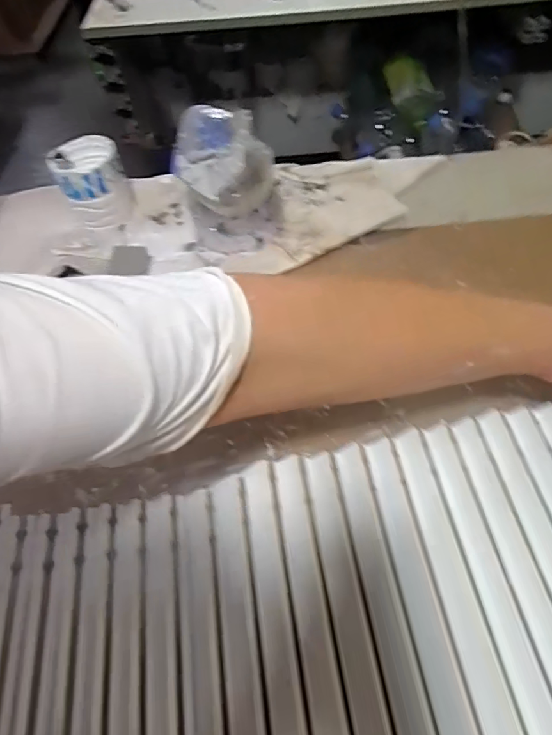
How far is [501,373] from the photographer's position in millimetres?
318

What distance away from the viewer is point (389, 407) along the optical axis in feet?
1.386

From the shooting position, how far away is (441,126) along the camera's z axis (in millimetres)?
1116

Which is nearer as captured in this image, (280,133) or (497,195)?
(497,195)

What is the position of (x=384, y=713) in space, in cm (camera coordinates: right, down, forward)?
(6.1, 19.1, 30.3)

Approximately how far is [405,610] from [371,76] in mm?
1351

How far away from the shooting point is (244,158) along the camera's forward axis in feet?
1.475

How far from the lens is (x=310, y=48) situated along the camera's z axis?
1227 mm

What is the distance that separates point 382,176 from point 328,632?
1.529 feet

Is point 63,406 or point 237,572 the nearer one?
point 63,406

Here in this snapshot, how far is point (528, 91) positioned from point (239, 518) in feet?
4.695

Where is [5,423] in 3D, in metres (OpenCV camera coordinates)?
(-0.093, 0.018, 0.176)

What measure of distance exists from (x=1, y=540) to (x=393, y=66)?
46.67 inches

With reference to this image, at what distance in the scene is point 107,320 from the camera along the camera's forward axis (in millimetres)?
196

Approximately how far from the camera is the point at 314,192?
0.560 metres

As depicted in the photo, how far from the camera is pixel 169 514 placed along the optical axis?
0.351 meters

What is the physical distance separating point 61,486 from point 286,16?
37.65 inches

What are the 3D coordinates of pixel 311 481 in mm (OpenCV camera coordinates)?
(25, 76, 355)

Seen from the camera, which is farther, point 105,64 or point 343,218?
point 105,64

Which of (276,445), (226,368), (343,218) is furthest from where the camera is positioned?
(343,218)

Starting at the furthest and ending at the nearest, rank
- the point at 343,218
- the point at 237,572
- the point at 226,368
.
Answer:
the point at 343,218 > the point at 237,572 > the point at 226,368

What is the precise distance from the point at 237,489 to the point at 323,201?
1.139 ft

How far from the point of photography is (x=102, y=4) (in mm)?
1054
